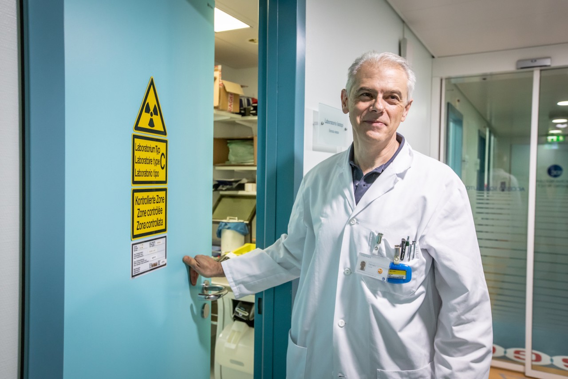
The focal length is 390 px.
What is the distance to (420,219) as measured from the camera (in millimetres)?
1184

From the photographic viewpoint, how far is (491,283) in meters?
3.40

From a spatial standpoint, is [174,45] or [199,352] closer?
[174,45]

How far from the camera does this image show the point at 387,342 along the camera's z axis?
3.81 ft

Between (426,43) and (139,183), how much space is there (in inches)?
107

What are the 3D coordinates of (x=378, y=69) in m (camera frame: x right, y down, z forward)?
(0.30, -0.38, 1.23)

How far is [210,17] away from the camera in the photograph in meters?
1.41

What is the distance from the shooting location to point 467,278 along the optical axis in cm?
113

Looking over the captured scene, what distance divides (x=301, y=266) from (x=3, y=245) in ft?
2.89

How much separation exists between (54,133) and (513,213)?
3.48 metres

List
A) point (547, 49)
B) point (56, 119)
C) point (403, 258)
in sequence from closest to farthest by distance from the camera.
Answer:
point (56, 119)
point (403, 258)
point (547, 49)

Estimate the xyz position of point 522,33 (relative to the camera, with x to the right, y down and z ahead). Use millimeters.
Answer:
(1695, -1110, 2779)

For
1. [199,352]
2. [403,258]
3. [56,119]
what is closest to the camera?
[56,119]

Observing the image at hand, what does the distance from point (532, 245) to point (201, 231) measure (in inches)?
116

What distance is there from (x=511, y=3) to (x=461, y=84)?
123cm

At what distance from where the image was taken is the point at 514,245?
10.9 feet

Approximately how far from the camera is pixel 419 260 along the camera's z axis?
3.82 ft

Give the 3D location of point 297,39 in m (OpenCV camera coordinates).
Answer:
(0.05, -0.54, 1.41)

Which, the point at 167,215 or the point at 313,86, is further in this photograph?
the point at 313,86

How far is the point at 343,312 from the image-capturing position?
120 cm

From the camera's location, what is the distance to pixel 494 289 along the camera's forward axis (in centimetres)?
339

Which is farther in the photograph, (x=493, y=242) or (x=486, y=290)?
(x=493, y=242)

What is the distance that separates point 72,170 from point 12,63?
0.78 feet
